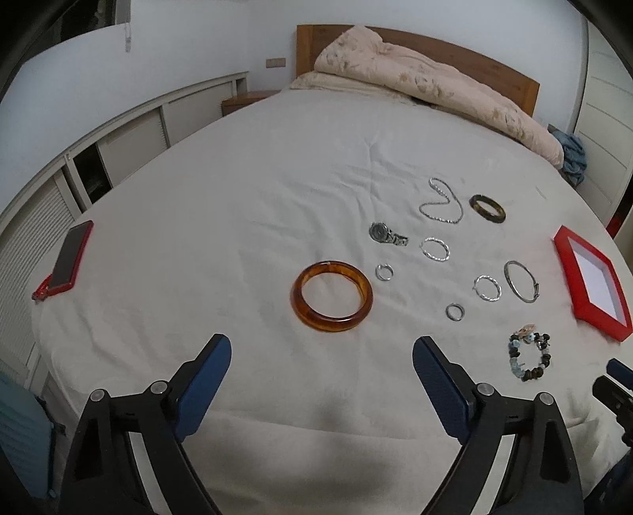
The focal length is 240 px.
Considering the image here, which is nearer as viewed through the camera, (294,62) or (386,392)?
(386,392)

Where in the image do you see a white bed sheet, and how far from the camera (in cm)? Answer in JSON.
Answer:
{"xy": [237, 198], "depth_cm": 33.7}

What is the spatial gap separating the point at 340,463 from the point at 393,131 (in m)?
0.736

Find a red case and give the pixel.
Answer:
[69,260]

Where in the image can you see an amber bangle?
(332, 295)

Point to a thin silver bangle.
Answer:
(521, 281)

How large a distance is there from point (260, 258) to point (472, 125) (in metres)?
1.318

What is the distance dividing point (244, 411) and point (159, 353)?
0.326ft

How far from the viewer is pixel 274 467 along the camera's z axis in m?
0.129

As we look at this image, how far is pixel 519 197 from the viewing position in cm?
41.8

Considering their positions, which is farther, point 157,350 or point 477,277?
point 477,277

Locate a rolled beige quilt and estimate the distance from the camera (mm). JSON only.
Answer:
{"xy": [427, 83], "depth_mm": 931}

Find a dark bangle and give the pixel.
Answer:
(488, 208)

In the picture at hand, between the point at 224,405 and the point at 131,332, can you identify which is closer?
the point at 224,405

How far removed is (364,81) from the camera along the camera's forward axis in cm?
105.9

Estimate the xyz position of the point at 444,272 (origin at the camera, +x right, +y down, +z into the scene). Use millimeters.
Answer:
(141, 3, 256)

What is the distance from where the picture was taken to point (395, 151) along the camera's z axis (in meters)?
0.485

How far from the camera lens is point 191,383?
0.070 metres

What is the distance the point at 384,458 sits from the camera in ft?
0.442

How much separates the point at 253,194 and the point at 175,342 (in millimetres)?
241

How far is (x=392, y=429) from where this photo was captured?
152mm

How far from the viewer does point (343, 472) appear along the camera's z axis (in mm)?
129

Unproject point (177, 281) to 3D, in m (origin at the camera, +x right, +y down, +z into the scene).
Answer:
(-0.160, 0.013, 0.235)
